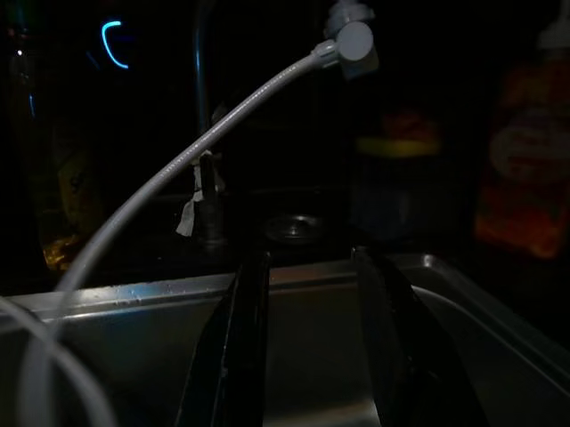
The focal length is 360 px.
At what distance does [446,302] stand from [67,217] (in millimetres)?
399

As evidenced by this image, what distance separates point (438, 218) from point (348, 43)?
0.260m

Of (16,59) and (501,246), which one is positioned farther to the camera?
(501,246)

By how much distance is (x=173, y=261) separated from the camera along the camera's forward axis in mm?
404

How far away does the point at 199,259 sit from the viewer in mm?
407

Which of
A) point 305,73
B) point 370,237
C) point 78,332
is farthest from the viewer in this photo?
point 370,237

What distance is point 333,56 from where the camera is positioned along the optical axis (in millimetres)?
271

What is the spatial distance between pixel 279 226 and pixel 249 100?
0.201 m

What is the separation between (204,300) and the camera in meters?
0.376

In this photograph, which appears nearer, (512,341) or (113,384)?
(512,341)

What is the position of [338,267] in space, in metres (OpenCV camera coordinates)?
(0.064, 0.070, 0.407)

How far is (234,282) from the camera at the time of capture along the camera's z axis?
3.45 inches

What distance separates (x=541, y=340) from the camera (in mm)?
284

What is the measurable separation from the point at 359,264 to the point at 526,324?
0.280 m

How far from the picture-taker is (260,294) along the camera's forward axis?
0.080 meters

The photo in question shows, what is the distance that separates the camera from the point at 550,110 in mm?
329

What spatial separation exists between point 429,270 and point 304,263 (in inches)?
5.75

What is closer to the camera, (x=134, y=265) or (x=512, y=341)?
(x=512, y=341)

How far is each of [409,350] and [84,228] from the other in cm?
39.3

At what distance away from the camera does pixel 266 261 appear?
0.310ft

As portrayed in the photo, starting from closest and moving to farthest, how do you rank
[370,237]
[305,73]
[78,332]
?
[305,73] → [78,332] → [370,237]

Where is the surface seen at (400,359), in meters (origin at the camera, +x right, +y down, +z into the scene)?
(0.022, 0.029, 0.066)

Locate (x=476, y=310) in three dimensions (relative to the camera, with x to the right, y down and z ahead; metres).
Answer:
(0.189, 0.102, 0.341)
